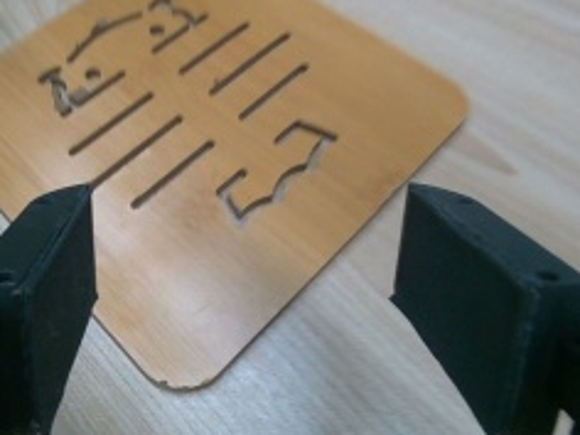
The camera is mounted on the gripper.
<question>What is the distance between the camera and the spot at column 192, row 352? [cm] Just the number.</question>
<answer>14.1</answer>
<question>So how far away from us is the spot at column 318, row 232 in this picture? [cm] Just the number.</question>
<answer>16.1</answer>
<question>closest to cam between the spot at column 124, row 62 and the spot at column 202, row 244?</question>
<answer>spot at column 202, row 244</answer>
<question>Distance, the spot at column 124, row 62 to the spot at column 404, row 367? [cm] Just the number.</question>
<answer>13.6</answer>
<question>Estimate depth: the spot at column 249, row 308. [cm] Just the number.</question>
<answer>14.8</answer>
